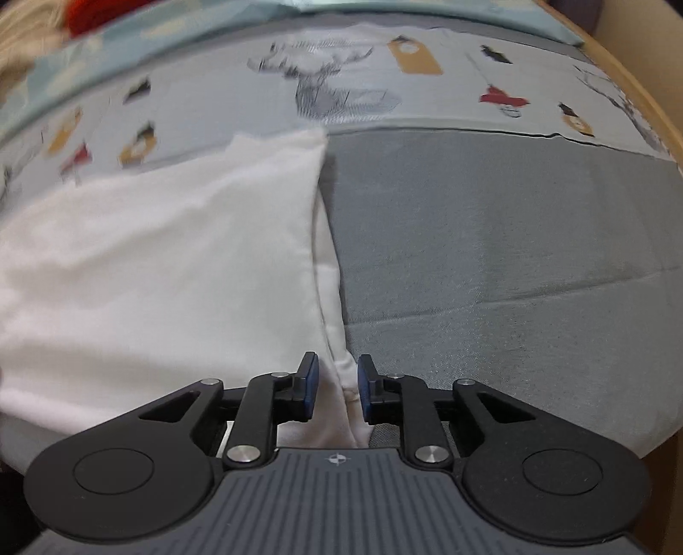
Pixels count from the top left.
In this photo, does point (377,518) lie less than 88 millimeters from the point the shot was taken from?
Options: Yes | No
Yes
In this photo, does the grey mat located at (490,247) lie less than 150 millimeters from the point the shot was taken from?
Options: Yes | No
No
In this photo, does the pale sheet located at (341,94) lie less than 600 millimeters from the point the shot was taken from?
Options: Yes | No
Yes
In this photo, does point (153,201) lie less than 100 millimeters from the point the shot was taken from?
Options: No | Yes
No
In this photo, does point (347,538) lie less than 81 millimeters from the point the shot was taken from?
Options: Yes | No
Yes
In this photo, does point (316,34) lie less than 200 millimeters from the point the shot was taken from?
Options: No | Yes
No
